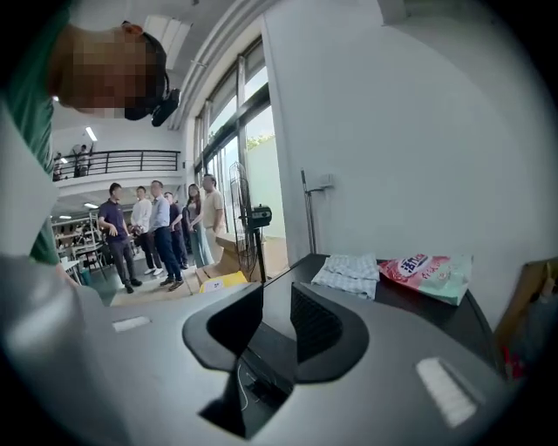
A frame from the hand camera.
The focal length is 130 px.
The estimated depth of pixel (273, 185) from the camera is one hundred fifty-one centimetres.
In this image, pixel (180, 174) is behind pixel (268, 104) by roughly two hundred thirty-six centimetres.
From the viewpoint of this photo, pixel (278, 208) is one hundred fifty-one centimetres away.
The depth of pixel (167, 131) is three hundred twenty-one centimetres.
